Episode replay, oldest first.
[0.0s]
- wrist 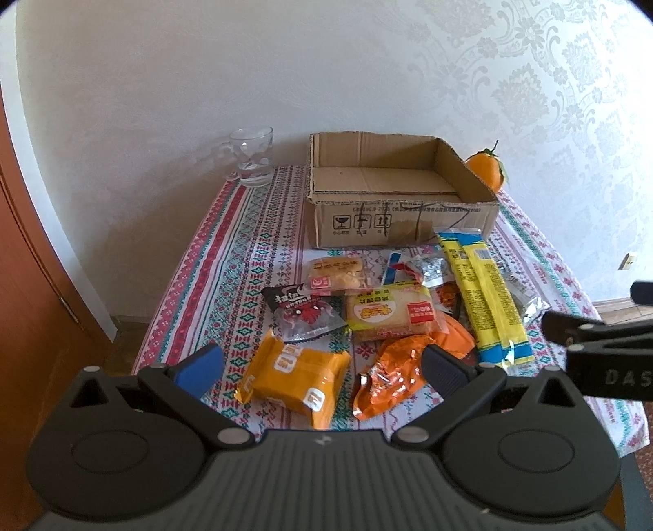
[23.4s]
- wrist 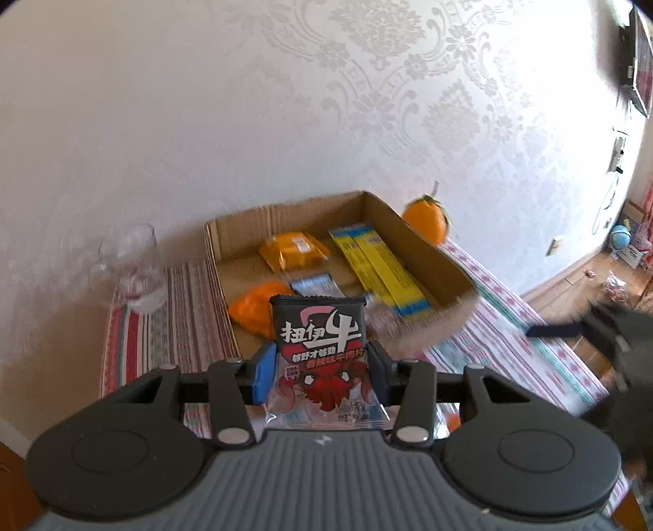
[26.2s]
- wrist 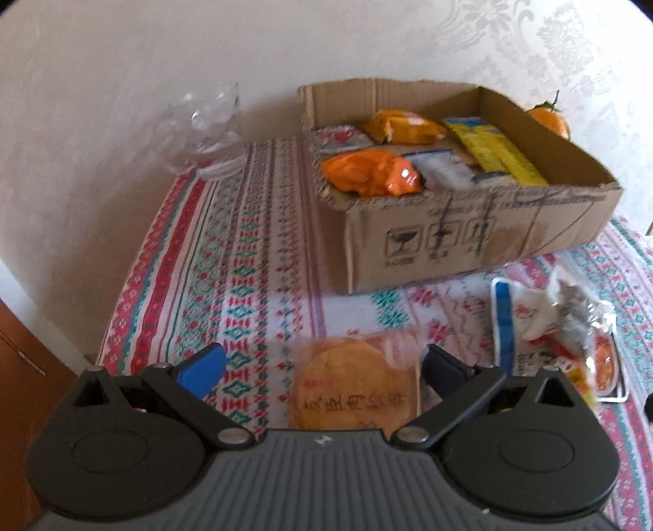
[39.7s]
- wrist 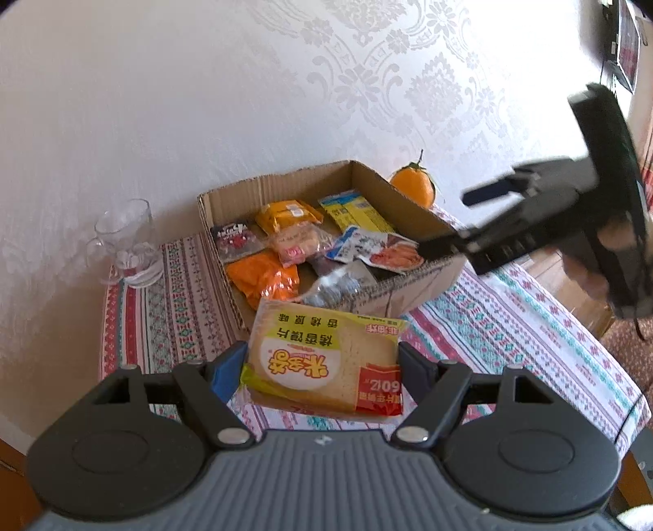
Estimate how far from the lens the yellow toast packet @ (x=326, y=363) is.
approx. 13.7 cm

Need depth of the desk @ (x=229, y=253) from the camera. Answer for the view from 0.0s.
approx. 38.2 cm

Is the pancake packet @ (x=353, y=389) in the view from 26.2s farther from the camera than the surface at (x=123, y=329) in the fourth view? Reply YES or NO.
NO

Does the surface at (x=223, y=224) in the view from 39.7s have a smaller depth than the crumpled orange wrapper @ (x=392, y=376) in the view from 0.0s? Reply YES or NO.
NO

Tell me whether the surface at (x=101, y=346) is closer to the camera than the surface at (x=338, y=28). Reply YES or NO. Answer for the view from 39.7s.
YES

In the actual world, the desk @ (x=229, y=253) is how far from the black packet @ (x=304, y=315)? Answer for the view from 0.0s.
approx. 16.3 cm

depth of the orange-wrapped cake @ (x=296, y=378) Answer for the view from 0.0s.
approx. 22.2 cm

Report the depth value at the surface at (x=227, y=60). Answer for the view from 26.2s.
approx. 28.3 cm

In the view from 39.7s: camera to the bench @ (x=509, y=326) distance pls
approx. 31.2 cm

